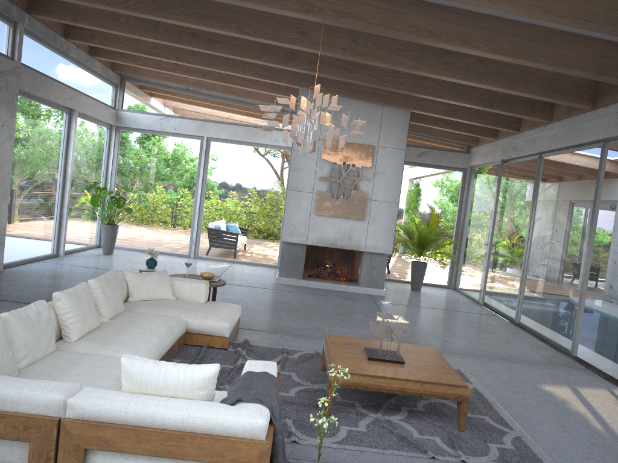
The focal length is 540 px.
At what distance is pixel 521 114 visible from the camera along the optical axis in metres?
7.83

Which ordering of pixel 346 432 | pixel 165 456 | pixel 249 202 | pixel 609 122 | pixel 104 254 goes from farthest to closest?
1. pixel 249 202
2. pixel 104 254
3. pixel 609 122
4. pixel 346 432
5. pixel 165 456

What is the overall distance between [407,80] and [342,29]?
62.9 inches

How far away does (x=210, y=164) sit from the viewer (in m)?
11.8

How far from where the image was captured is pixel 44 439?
246 centimetres

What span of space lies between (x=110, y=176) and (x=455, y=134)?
7.48 m

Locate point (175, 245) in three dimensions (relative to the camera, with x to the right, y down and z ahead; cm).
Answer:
(-295, 31, 1185)

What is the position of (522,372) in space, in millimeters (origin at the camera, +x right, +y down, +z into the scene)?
(2310, 1521, 5778)

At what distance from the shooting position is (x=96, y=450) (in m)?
2.47

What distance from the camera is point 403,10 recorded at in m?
5.44

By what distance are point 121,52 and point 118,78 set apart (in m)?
1.62

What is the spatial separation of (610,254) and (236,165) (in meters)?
9.51

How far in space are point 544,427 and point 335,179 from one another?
609cm

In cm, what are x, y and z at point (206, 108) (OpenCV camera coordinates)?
(-225, -268, 1168)

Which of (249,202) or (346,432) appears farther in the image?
(249,202)

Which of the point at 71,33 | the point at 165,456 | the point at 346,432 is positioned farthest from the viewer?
the point at 71,33

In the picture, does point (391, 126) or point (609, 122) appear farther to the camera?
point (391, 126)

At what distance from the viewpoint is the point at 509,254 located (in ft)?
30.4

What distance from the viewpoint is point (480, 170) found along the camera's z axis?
11.1 m

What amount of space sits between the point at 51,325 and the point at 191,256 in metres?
8.20

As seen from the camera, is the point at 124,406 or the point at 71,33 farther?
the point at 71,33

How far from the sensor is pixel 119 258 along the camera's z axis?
1039cm

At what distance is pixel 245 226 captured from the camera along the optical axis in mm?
11838
